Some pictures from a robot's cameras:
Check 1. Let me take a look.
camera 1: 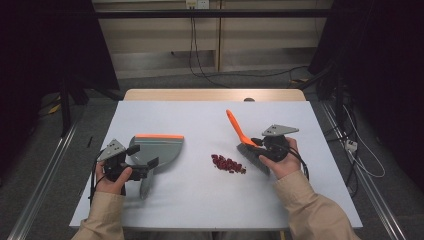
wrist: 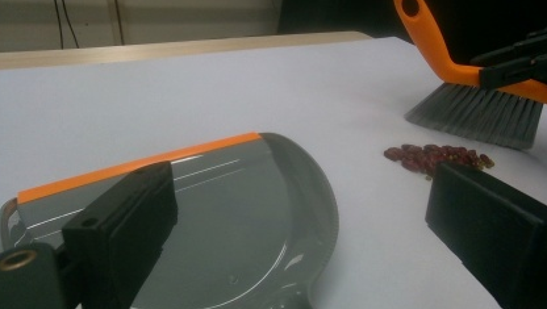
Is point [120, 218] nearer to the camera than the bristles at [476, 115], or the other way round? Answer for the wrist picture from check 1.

point [120, 218]

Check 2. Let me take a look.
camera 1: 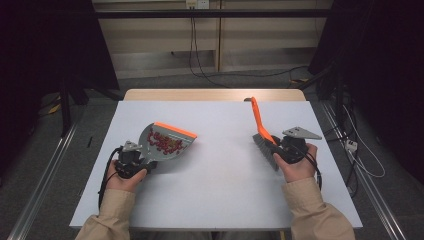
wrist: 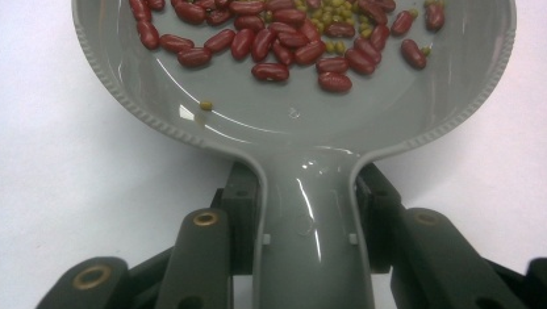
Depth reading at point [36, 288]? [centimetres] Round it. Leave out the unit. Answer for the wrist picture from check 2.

11

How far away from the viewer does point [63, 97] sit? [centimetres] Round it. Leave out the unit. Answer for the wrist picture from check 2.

15

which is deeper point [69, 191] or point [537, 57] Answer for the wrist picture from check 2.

point [537, 57]

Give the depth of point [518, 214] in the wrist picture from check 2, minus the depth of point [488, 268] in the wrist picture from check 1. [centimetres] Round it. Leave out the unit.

7

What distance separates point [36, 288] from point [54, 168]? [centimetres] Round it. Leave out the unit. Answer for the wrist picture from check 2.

5

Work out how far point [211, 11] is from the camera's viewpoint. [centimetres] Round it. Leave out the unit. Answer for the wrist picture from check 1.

147

